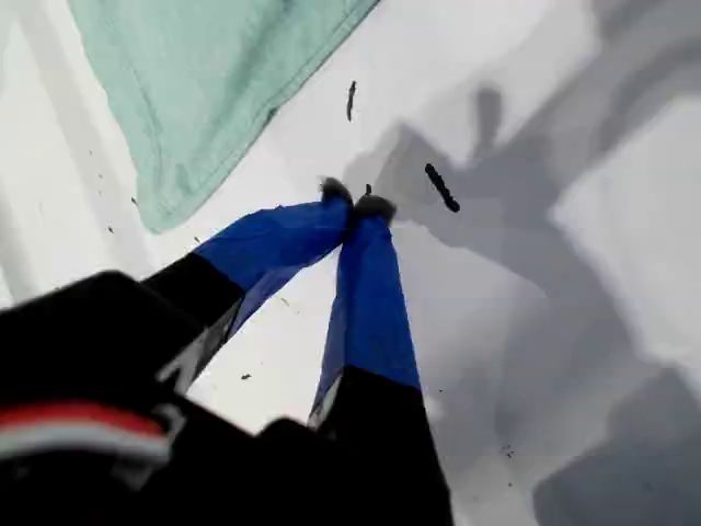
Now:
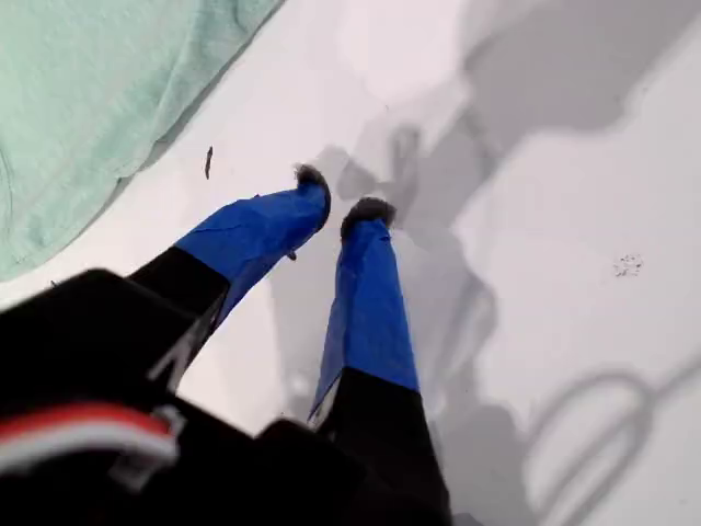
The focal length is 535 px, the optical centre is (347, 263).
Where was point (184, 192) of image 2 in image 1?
[324, 134]
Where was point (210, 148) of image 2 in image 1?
[353, 83]
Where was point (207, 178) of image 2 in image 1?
[349, 118]
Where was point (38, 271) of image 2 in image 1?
[189, 222]
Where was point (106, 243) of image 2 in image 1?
[247, 194]
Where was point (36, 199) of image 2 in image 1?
[182, 148]
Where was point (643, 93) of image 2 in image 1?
out of view
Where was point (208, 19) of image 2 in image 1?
out of view
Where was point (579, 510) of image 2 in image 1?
out of view
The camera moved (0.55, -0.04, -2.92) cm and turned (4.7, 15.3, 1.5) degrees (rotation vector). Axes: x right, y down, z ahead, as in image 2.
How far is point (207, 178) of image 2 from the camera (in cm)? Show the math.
Same point in image 1: (349, 118)
Lens distortion: small
Corrected for the turn = (349, 118) rotated by (-4.7, -15.3, -1.5) degrees = (201, 162)
Shift in y = 162 - 178 = -16 px
Pixels from centre = 162 - 263 = -101 px
Depth = (focal length * move down - pixels from centre * move ahead) / shift = (535 * (-0.04) - (-101) * (-2.92)) / (-16) = (-21.4 - 294.92) / (-16) = -316.32 / (-16) = 19.8 cm
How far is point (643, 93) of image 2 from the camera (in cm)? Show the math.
Same point in image 1: out of view, so can't triangulate
Estimated depth ~ 13.2 cm
